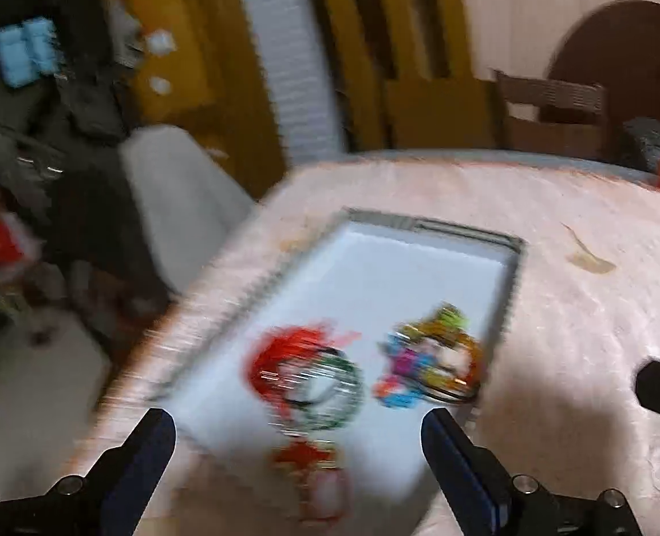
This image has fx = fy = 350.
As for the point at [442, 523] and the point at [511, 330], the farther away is the point at [511, 330].
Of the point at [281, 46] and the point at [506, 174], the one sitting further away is the point at [281, 46].
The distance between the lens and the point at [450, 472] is 8 centimetres.
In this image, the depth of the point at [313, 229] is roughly 51 centimetres.
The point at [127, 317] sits 100 centimetres from the camera.
